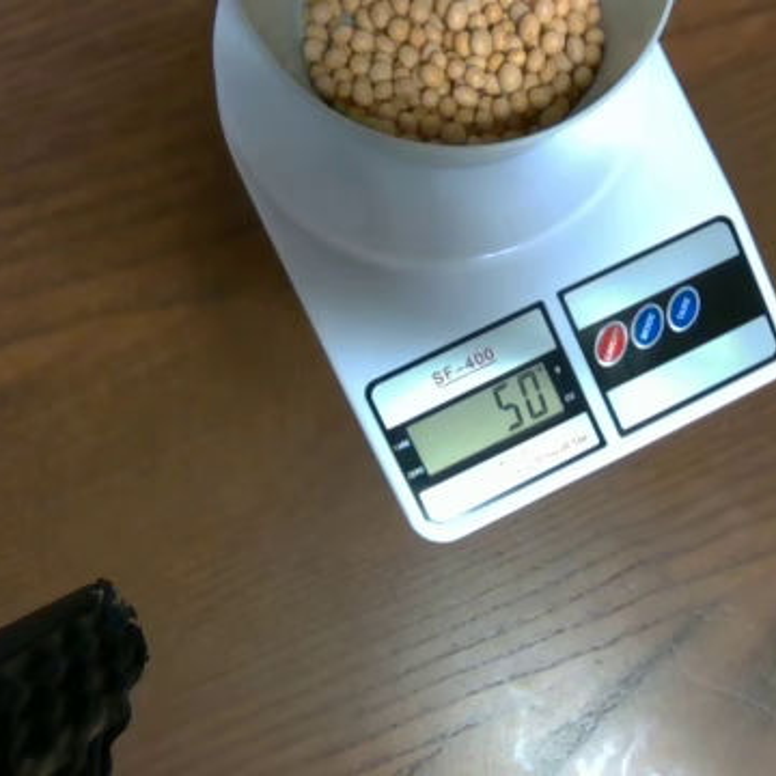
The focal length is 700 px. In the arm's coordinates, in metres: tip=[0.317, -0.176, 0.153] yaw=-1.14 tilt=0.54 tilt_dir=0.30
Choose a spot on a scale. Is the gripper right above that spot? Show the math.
Scale: at (535, 289)
Spot straight below the gripper: (435, 521)
Gap right in the image ~ 0.032 m
Gap up in the image ~ 0.079 m
Image right, in the arm's axes = (cos(yaw), sin(yaw)) = (cos(-1.14), sin(-1.14)) = (0.418, -0.909)
Image up, in the arm's axes = (-sin(yaw), cos(yaw)) = (0.909, 0.418)
Move = gap right * image right + gap up * image up = 0.032 * (0.418, -0.909) + 0.079 * (0.909, 0.418) = (0.085, 0.004) m
Target = tip + move = (0.317, -0.176) + (0.085, 0.004) = (0.402, -0.172) m
Distance to move = sqrt(0.085**2 + 0.004**2) = 0.085 m
Lined up (within 0.02 m)? 0.085 >= 0.02, so no
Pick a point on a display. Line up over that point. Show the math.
Display: at (511, 406)
Spot straight below the gripper: (435, 521)
Gap right in the image ~ 0.025 m
Gap up in the image ~ 0.040 m
Image right, in the arm's axes = (cos(yaw), sin(yaw)) = (cos(-1.14), sin(-1.14)) = (0.418, -0.909)
Image up, in the arm's axes = (-sin(yaw), cos(yaw)) = (0.909, 0.418)
Move = gap right * image right + gap up * image up = 0.025 * (0.418, -0.909) + 0.040 * (0.909, 0.418) = (0.047, -0.006) m
Target = tip + move = (0.317, -0.176) + (0.047, -0.006) = (0.364, -0.182) m
Distance to move = sqrt(0.047**2 + (-0.006)**2) = 0.047 m
Lined up before the move (within 0.02 m)? 0.047 >= 0.02, so no
